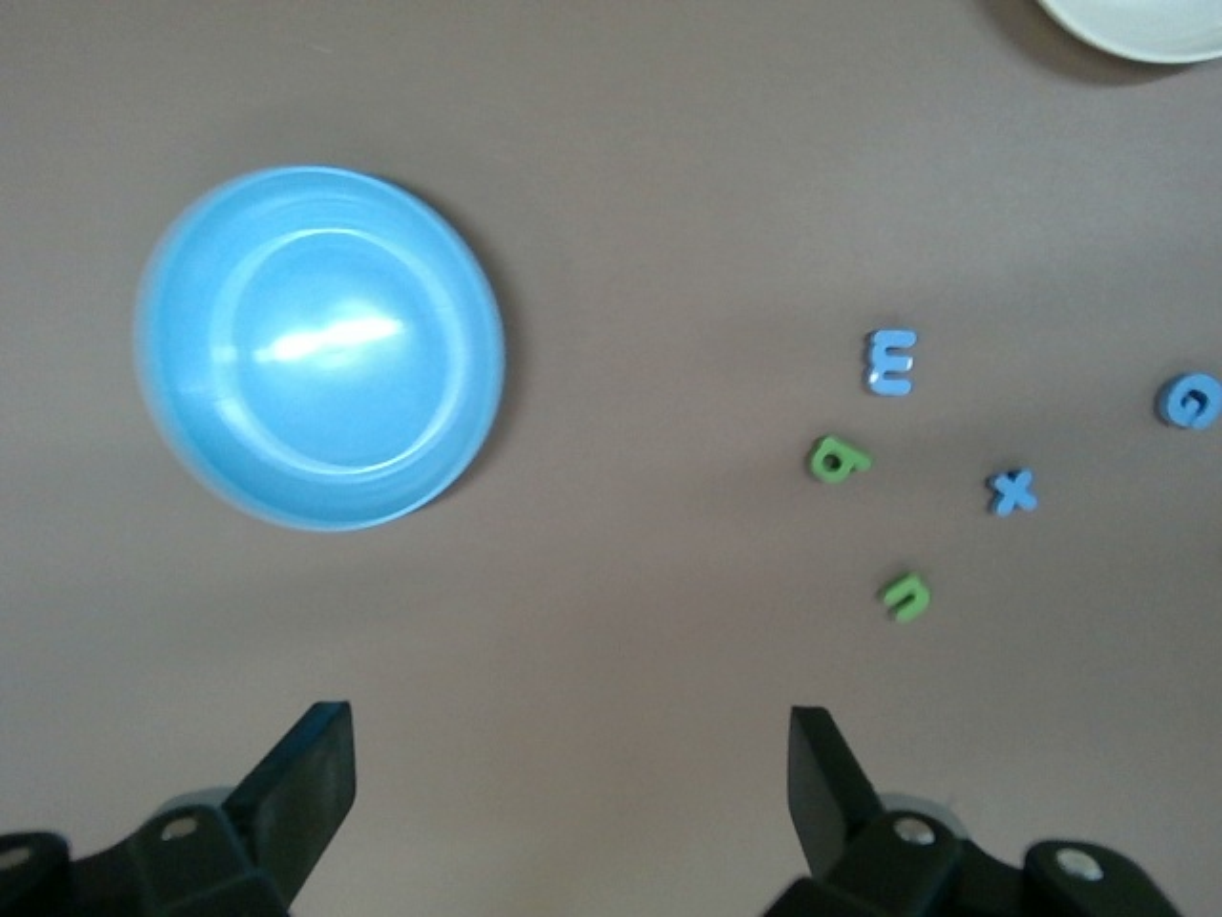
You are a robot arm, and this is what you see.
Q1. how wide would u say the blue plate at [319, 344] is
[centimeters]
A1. ~20.5 centimeters

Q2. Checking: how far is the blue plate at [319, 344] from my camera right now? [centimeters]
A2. ~42.5 centimeters

